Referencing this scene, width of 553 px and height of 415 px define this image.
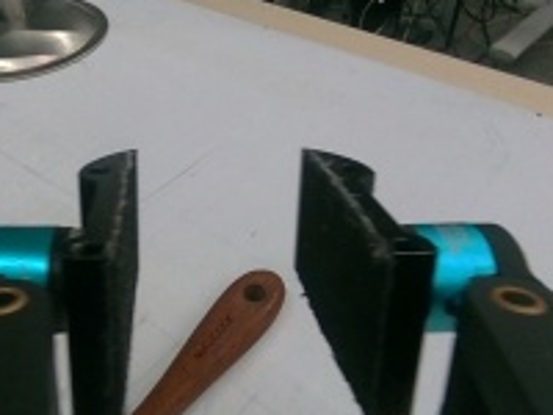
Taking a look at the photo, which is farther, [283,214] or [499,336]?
[283,214]

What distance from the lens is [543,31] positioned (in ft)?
5.818

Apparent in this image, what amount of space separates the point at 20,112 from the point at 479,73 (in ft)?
1.014

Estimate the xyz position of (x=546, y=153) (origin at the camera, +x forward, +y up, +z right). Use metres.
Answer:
(0.368, 0.031, 0.147)

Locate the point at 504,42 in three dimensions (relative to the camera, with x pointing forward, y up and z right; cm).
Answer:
(170.4, 43.6, 58.7)

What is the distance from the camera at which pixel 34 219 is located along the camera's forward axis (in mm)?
300

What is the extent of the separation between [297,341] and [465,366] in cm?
19.1

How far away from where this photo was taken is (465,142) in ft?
1.220

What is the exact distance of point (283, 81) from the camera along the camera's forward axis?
41.6 cm

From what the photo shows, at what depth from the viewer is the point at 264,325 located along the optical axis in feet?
0.829

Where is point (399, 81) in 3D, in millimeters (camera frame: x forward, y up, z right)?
(420, 84, 79)

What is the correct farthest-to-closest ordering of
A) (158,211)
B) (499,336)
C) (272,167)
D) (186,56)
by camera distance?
(186,56)
(272,167)
(158,211)
(499,336)

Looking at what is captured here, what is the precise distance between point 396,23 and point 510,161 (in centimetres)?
152.3

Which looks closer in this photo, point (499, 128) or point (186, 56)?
point (499, 128)

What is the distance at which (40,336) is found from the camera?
0.188ft

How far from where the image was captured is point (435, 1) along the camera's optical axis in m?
1.695

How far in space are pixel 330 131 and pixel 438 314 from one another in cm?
29.7

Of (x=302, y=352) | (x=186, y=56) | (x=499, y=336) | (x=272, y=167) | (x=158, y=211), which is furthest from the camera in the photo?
(x=186, y=56)

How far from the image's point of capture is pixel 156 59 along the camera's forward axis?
432 mm

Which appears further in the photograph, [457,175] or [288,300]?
[457,175]

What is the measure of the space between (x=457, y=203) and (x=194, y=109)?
0.164 meters

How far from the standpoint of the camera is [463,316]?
75 millimetres

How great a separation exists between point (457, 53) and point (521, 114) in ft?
4.829
